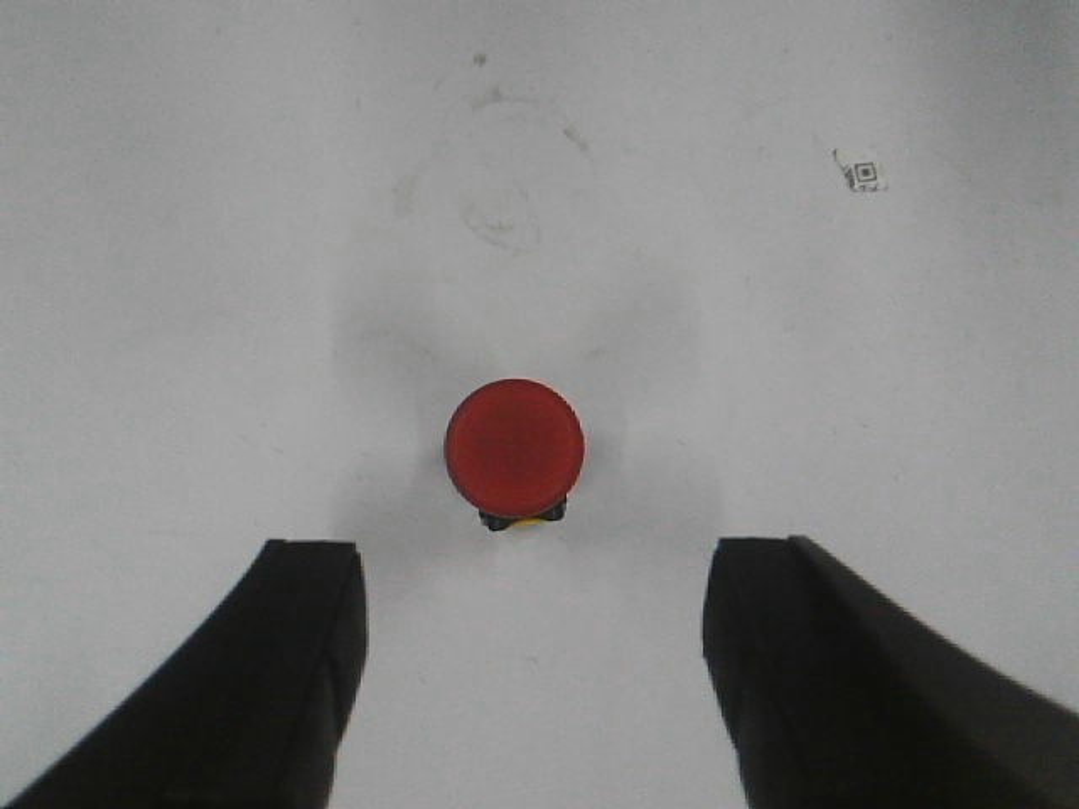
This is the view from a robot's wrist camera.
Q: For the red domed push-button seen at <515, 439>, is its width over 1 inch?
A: Yes.
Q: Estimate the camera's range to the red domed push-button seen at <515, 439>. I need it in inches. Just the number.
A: 9.0
